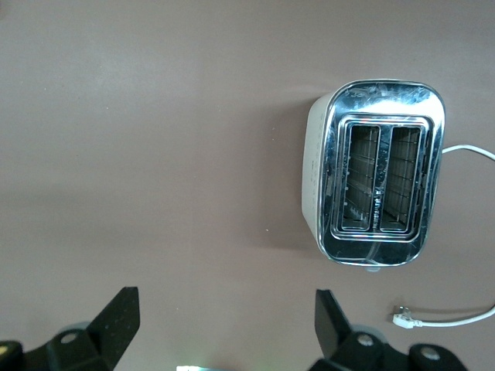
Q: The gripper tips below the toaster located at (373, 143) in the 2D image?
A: yes
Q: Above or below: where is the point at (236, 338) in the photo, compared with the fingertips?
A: below
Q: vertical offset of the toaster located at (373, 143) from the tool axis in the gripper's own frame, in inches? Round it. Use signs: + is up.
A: 4
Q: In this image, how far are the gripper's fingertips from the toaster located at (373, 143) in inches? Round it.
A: 12
